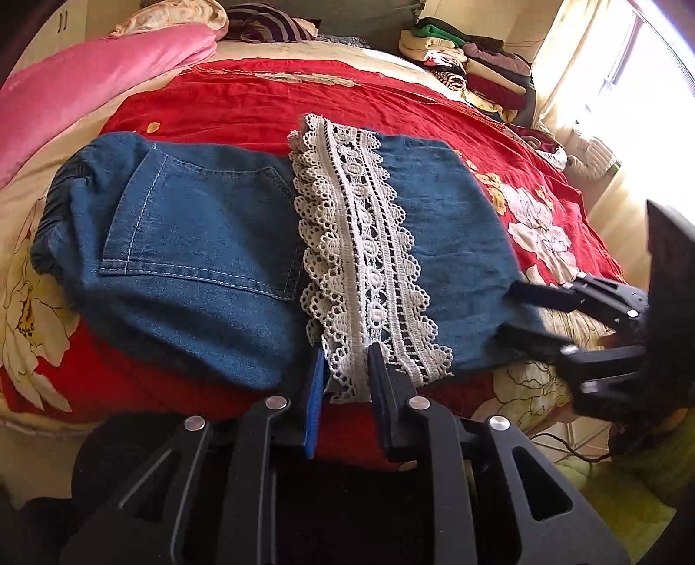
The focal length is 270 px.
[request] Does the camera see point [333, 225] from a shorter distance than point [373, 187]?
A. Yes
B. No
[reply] A.
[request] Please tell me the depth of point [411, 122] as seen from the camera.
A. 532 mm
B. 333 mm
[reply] B.
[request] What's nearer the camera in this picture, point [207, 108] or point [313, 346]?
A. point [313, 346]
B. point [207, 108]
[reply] A.
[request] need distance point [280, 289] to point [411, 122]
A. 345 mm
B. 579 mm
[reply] A.
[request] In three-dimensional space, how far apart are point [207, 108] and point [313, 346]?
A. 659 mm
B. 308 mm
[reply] B.
